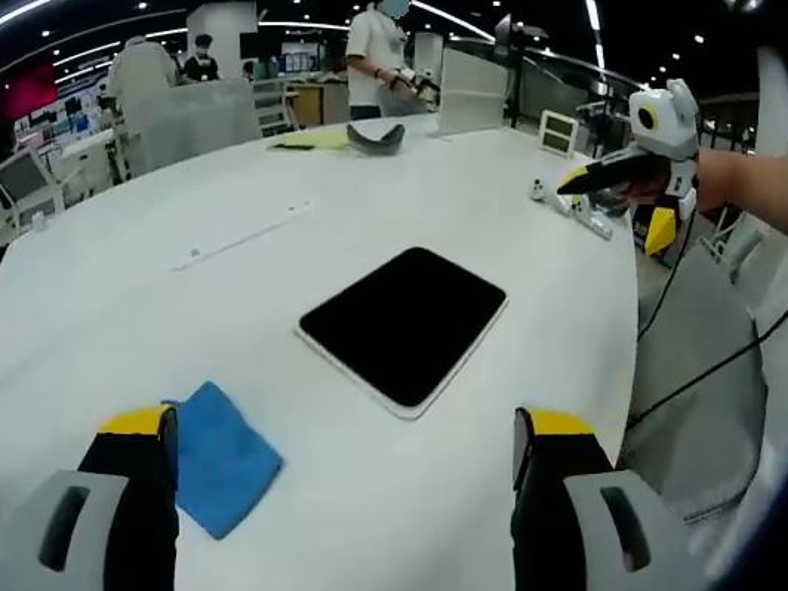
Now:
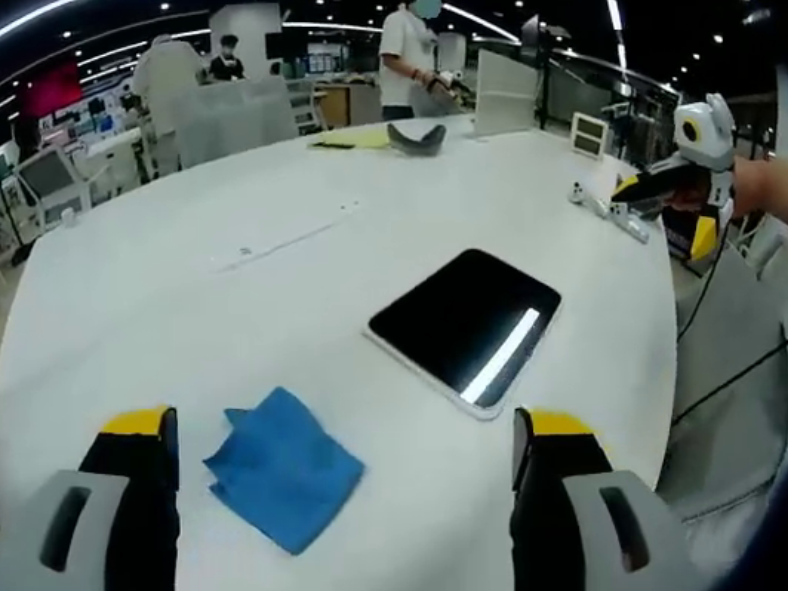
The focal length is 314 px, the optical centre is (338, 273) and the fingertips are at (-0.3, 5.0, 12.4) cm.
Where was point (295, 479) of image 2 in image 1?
[220, 468]
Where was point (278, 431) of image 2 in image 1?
[205, 422]
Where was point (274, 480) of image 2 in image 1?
[201, 469]
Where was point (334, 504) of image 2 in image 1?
[254, 494]
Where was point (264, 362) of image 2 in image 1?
[203, 359]
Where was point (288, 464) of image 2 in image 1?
[213, 454]
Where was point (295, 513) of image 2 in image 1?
[219, 500]
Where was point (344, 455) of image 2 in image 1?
[265, 448]
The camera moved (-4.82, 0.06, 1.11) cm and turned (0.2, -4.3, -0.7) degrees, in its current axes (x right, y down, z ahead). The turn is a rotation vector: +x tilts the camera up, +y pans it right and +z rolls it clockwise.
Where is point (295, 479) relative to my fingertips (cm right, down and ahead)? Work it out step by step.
Match in image 1: (220, 468)
Lens distortion: too large to triangulate
Estimated depth ≈ 19.4 cm
Right of the camera ≈ -3.2 cm
Down from the camera ≈ 15.1 cm
From the fingertips = (right, down, depth) - fingertips = (-3.2, 15.1, 19.4) - (-0.3, 5.0, 12.4) = (-2.9, 10.1, 7.0) cm
If I closed now, would that point be between the fingertips? no
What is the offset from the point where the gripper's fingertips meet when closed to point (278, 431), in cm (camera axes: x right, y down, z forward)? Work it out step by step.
Match in image 1: (205, 422)
Lens distortion: too large to triangulate
Estimated depth ≈ 21.9 cm
Right of the camera ≈ -4.7 cm
Down from the camera ≈ 12.2 cm
From the fingertips = (right, down, depth) - fingertips = (-4.7, 12.2, 21.9) - (-0.3, 5.0, 12.4) = (-4.4, 7.2, 9.5) cm
If I closed now, would that point be between the fingertips? no
